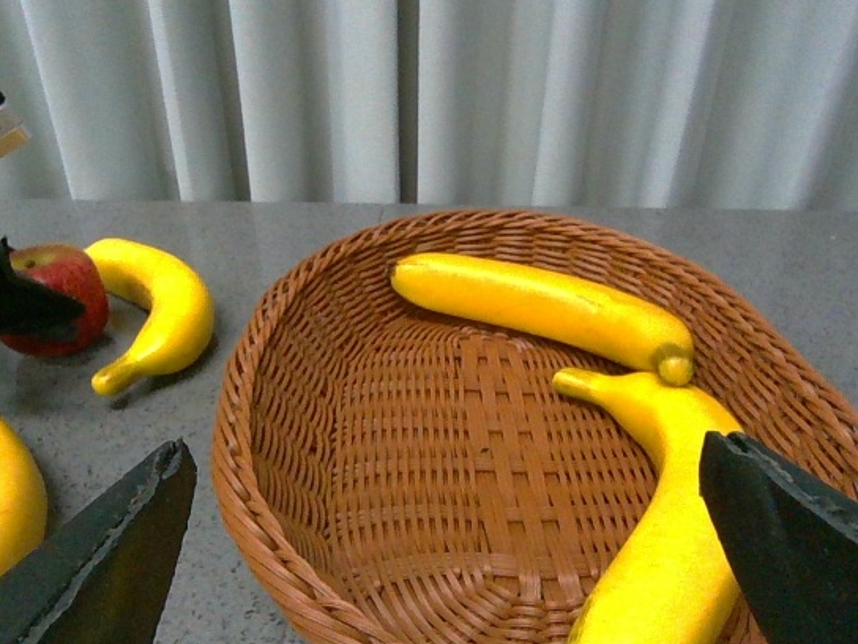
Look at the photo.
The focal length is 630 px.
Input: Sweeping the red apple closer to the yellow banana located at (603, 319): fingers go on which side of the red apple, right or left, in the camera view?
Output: left
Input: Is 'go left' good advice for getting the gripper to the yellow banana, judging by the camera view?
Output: no
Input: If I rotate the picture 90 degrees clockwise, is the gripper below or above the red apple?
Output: below
